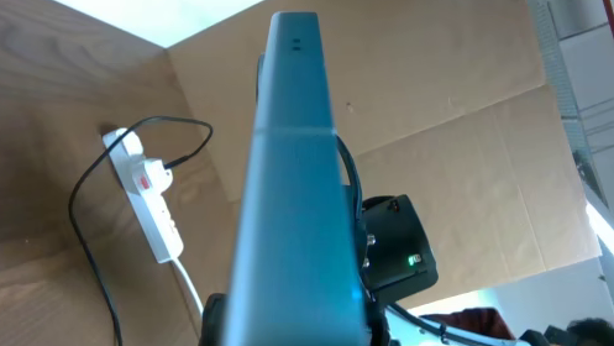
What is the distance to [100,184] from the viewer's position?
515 millimetres

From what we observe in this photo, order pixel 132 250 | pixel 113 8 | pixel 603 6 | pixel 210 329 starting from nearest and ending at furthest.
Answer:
pixel 210 329 → pixel 132 250 → pixel 113 8 → pixel 603 6

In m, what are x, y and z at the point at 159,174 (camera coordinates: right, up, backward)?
(-0.213, -0.003, -0.568)

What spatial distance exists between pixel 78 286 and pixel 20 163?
141 millimetres

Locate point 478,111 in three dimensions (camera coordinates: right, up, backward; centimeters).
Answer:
(37.6, 13.4, -91.1)

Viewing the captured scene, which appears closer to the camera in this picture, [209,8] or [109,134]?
[109,134]

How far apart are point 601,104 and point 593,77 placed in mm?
211

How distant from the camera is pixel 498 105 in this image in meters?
0.906

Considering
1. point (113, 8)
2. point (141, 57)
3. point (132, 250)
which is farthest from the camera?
point (141, 57)

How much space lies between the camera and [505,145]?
91.5 cm

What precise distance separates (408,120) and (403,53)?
147 mm

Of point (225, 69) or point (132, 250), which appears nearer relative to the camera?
point (132, 250)

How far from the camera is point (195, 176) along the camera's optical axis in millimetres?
862

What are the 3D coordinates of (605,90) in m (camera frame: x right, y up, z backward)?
(2.219, 0.608, -3.124)

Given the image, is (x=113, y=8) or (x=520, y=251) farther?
(x=520, y=251)

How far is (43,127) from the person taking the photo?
1.476 ft

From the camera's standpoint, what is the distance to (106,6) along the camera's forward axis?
2.193ft

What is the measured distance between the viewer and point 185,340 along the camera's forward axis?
1.893ft

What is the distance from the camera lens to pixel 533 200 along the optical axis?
92.1 centimetres

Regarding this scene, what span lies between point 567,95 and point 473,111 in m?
2.838

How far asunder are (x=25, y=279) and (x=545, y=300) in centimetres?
423.6

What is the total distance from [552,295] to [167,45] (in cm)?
396.9

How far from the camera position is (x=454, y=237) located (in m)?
0.942
